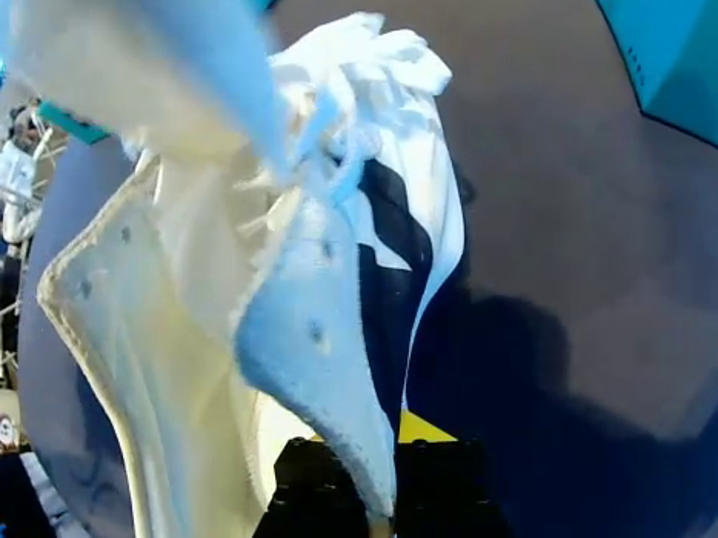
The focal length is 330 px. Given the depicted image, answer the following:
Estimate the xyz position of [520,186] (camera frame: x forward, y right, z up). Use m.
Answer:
(0.176, 0.097, 0.052)

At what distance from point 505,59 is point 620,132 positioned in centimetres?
10.6

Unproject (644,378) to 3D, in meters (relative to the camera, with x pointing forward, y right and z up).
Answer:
(0.126, 0.167, -0.062)

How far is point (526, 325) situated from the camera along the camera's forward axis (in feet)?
0.519

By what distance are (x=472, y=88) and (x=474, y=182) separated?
8.3cm

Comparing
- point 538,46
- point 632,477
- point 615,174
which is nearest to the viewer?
point 632,477

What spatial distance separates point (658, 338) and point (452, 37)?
27.7 centimetres

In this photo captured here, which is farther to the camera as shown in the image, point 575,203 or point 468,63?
point 468,63

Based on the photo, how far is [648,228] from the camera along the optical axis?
5.65 inches

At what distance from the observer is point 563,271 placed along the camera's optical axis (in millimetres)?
157

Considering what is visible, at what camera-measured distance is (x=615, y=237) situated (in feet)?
0.494

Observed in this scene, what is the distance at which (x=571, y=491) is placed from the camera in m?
0.124

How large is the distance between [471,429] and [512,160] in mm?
164

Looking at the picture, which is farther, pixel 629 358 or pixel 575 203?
pixel 575 203

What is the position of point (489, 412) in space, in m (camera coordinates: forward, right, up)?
(0.153, 0.070, -0.078)

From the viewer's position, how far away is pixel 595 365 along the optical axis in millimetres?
139

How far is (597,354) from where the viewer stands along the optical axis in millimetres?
141

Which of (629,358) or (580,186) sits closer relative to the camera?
(629,358)

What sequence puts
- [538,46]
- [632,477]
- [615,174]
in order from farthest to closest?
[538,46], [615,174], [632,477]

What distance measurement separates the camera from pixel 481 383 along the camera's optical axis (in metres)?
0.159

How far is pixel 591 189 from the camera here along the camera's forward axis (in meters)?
0.161

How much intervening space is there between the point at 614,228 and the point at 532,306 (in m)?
0.076

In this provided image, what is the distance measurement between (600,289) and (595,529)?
15.6 centimetres
